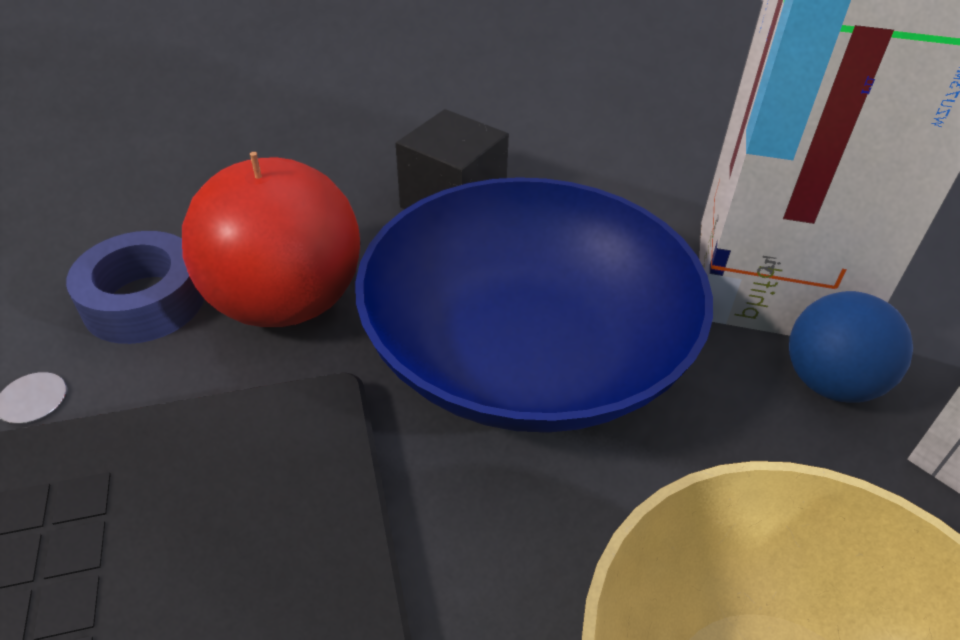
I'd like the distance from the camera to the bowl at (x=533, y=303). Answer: About 33 cm
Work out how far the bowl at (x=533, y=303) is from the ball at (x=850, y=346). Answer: About 13 cm
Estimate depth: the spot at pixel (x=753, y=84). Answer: About 29 cm
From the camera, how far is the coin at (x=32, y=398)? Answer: About 29 cm
